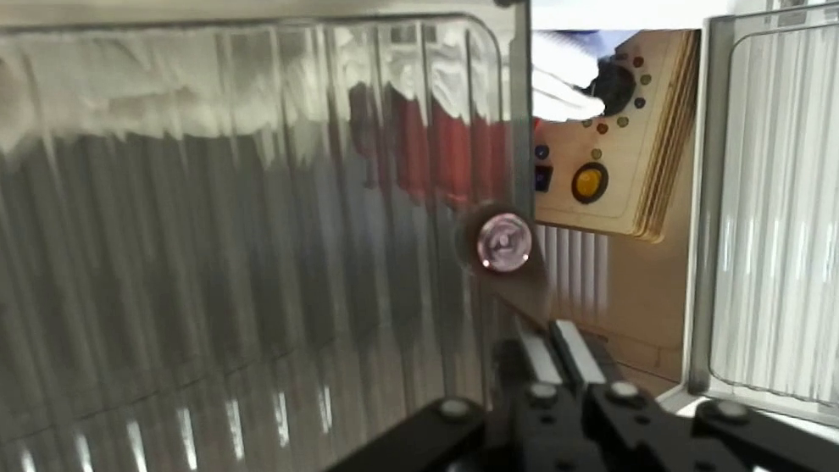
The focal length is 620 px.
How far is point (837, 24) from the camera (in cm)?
27.6
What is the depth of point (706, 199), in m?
0.335
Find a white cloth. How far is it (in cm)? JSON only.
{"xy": [559, 78], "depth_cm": 28.9}
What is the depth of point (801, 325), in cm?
32.5
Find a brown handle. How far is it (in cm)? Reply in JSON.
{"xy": [523, 282], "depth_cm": 16.8}
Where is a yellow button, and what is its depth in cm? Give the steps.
Pixel: (588, 185)
Edge pixels: (589, 162), (589, 203)
Apparent span = 203 − 162 = 41 px
True span ≈ 2.3 cm
Distance from the camera = focal length × true span / apparent span = 620 × 2.3 / 41 = 34.8 cm
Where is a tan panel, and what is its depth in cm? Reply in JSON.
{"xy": [630, 161], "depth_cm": 32.5}
